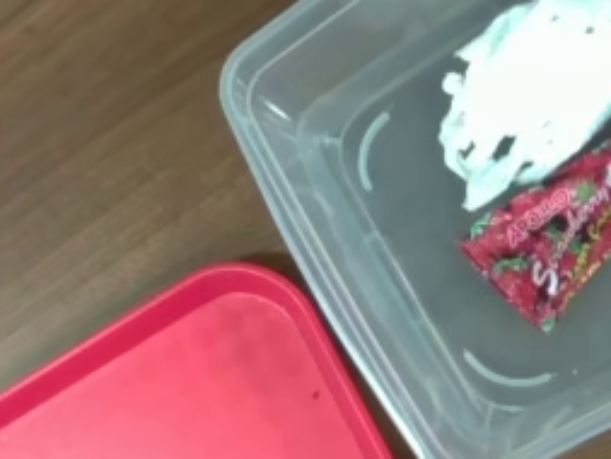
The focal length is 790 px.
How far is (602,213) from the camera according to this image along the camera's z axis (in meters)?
0.33

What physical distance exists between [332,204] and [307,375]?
0.08m

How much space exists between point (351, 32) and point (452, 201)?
0.09 metres

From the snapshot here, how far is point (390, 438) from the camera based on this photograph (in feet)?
1.19

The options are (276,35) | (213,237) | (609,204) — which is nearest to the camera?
(276,35)

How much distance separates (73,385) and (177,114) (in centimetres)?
15.6

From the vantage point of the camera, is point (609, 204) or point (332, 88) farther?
point (332, 88)

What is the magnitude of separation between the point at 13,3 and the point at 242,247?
204mm

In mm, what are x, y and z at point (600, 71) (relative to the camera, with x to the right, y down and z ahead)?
(121, -64, 324)

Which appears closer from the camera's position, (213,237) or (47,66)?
(213,237)

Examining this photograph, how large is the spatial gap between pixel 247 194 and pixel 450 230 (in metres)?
0.11

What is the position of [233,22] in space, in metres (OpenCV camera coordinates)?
(-0.038, -0.109, 0.421)

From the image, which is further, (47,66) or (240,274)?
(47,66)

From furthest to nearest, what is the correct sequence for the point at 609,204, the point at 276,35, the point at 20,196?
the point at 20,196, the point at 609,204, the point at 276,35

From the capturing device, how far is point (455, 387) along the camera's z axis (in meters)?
0.35

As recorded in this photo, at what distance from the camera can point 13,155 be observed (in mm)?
455

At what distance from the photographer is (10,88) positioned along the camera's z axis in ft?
1.51

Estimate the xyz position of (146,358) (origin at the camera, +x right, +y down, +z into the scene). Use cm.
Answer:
(-8.3, 6.8, 40.7)

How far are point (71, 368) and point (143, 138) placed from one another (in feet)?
0.42

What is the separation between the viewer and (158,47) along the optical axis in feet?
1.42

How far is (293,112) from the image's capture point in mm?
374

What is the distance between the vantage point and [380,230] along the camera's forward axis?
375 millimetres

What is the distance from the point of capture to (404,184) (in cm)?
37.4
